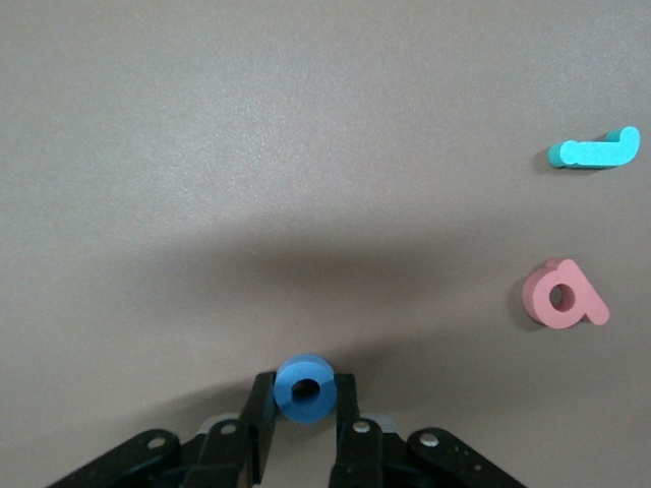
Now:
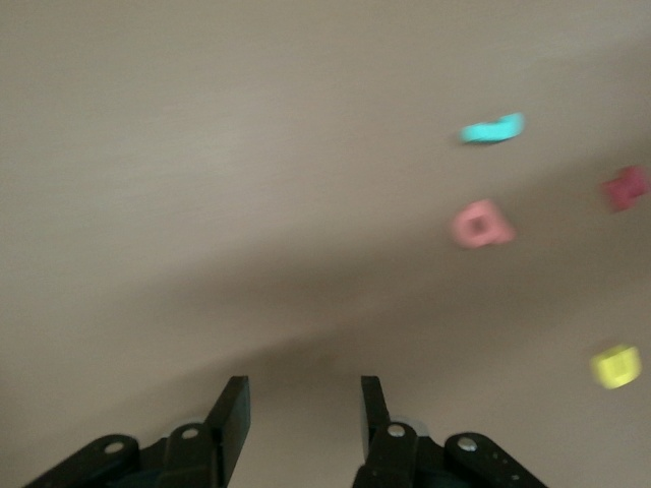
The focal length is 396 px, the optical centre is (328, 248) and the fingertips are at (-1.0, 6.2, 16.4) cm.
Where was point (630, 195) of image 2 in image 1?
out of view
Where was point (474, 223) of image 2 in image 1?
[550, 293]
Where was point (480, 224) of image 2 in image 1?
[559, 295]
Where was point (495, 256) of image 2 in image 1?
[575, 344]
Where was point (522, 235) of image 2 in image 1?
[617, 321]
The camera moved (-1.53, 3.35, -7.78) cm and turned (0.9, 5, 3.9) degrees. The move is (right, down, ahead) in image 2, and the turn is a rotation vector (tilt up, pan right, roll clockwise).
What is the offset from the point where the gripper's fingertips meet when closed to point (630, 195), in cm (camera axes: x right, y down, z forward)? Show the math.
Same point in image 1: out of view, so can't triangulate
Depth by eye ≈ 26.0 cm
Right of the camera ≈ 20.1 cm
Down from the camera ≈ -3.5 cm
Offset = (right, down, depth) - fingertips = (20.1, -3.5, 26.0) - (-1.0, 6.2, 16.4) = (21.1, -9.7, 9.6) cm
Between the fingers? no
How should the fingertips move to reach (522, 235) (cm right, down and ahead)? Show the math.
Same point in image 1: (617, 321)
Lens distortion: small
Without the rotation = (617, 321) rotated by (-0.9, -5, -3.9) degrees = (572, 305)
Parallax in y = 305 - 235 = 70 px
Pixels from centre = 305 - 248 = 57 px
Depth = (focal length · move down - pixels from centre · move ahead) / parallax = (396 · 3.35 - 57 · (-7.78)) / 70 = (1326.6 - (-443.46)) / 70 = 1770.06 / 70 = 25.3 cm
Right of the camera = (x - centre x) · depth / focal length = (522 - 328) · 25.3 / 396 = 12.4 cm
Down from the camera = (y - centre y) · depth / focal length = (235 - 248) · 25.3 / 396 = -0.8 cm
Offset = (right, down, depth) - fingertips = (12.4, -0.8, 25.3) - (-1.0, 6.2, 16.4) = (13.4, -7.0, 8.9) cm
Between the fingers? no
